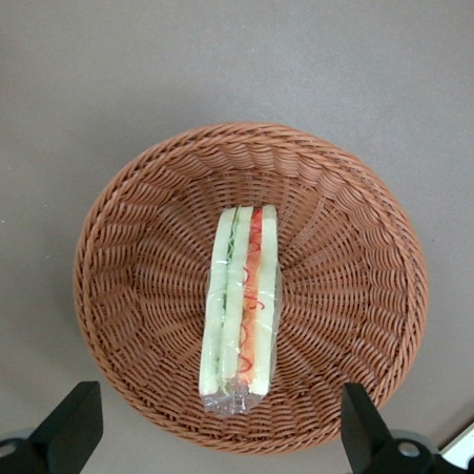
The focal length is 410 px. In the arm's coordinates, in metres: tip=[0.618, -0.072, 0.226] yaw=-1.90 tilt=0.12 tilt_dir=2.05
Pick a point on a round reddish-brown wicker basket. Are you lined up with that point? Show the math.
Round reddish-brown wicker basket: at (125, 264)
Spot straight below the gripper: (253, 280)
Offset right in the image ≈ -0.122 m
Offset up in the image ≈ -0.007 m (measured parallel to the ground, though from here the point appears above the landing spot)
Image right, in the arm's axes = (cos(yaw), sin(yaw)) = (cos(-1.90), sin(-1.90)) = (-0.323, -0.946)
Image up, in the arm's axes = (-sin(yaw), cos(yaw)) = (0.946, -0.323)
Move = offset right × image right + offset up × image up = -0.122 × (-0.323, -0.946) + (-0.007) × (0.946, -0.323) = (0.033, 0.118) m
Goal = tip + move = (0.618, -0.072) + (0.033, 0.118) = (0.651, 0.046) m
Distance to move = √(0.033² + 0.118²) = 0.123 m
Lined up (within 0.02 m)? 0.123 ≥ 0.02, so no
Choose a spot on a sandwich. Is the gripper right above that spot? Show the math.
Sandwich: at (242, 310)
Spot straight below the gripper: (253, 280)
Offset right in the image ≈ -0.007 m
Offset up in the image ≈ -0.018 m
Image right, in the arm's axes = (cos(yaw), sin(yaw)) = (cos(-1.90), sin(-1.90)) = (-0.323, -0.946)
Image up, in the arm's axes = (-sin(yaw), cos(yaw)) = (0.946, -0.323)
Move = offset right × image right + offset up × image up = -0.007 × (-0.323, -0.946) + (-0.018) × (0.946, -0.323) = (-0.015, 0.012) m
Goal = tip + move = (0.618, -0.072) + (-0.015, 0.012) = (0.603, -0.060) m
Distance to move = √((-0.015)² + 0.012²) = 0.019 m
Lined up (within 0.02 m)? 0.019 < 0.02, so yes
